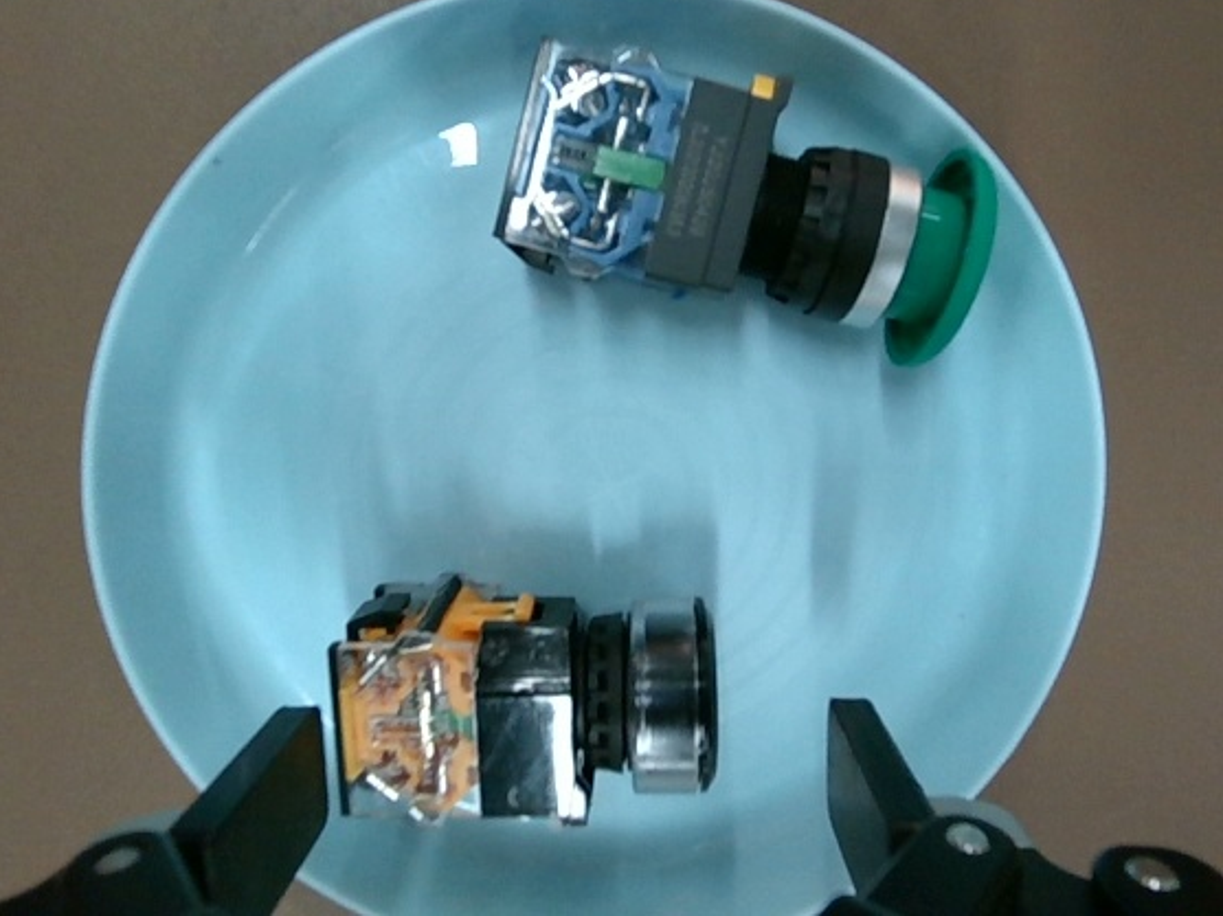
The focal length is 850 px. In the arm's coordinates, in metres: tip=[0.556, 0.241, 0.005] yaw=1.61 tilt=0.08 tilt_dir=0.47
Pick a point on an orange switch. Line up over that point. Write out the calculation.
Orange switch: at (521, 708)
Going straight down, the gripper lands at: (581, 720)
Error right in the picture ≈ -0.010 m
Error up in the picture ≈ 0.012 m
Picture right, in the arm's axes = (cos(yaw), sin(yaw)) = (cos(1.61), sin(1.61)) = (-0.039, 0.999)
Picture up, in the arm's axes = (-sin(yaw), cos(yaw)) = (-0.999, -0.039)
Move = error right × picture right + error up × picture up = -0.010 × (-0.039, 0.999) + 0.012 × (-0.999, -0.039) = (-0.012, -0.010) m
Target = tip + move = (0.556, 0.241) + (-0.012, -0.010) = (0.544, 0.231) m
Length of the move = √((-0.012)² + (-0.010)²) = 0.016 m
Lined up before the move (within 0.02 m)? 0.016 < 0.02, so yes
